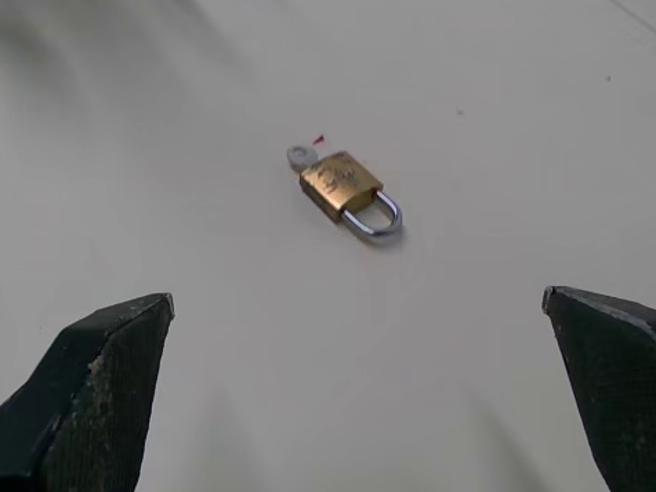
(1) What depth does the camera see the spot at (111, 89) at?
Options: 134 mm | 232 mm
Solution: 232 mm
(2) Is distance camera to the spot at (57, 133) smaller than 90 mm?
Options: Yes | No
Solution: No
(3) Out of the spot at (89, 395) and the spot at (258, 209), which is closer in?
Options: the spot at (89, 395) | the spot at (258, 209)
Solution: the spot at (89, 395)
